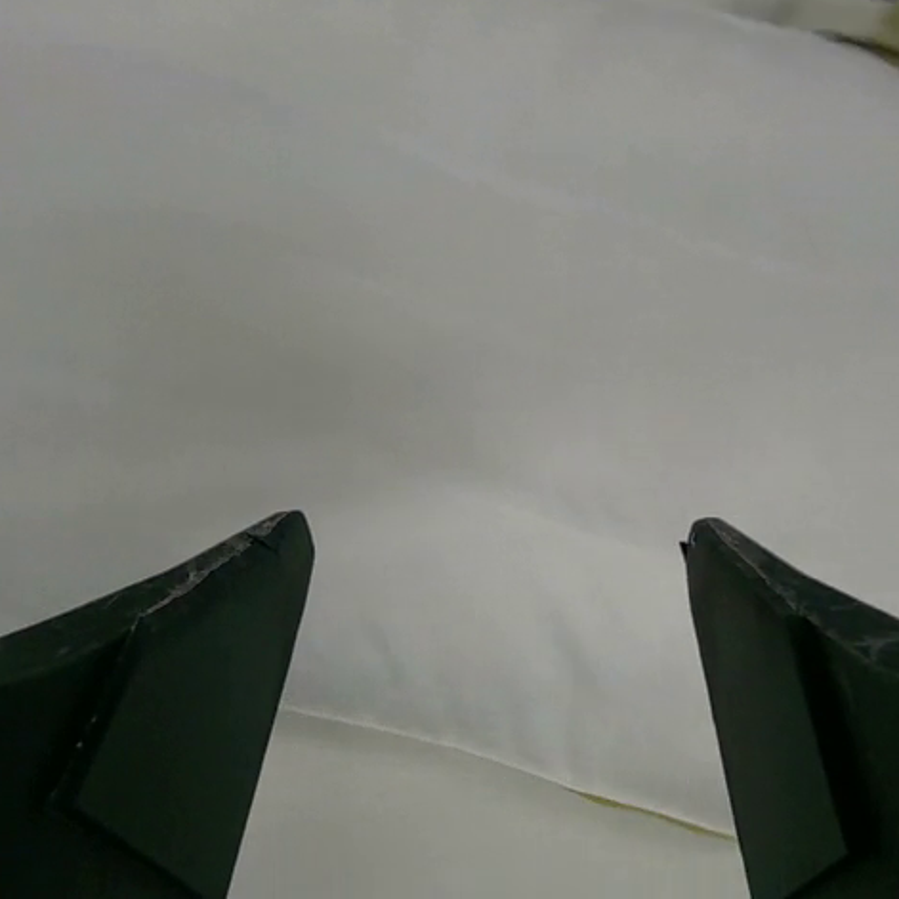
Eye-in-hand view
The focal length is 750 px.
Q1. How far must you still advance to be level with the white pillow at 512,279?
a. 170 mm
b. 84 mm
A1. a. 170 mm

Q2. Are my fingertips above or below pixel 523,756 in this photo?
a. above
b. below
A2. a. above

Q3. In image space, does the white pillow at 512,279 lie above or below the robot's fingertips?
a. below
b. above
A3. b. above

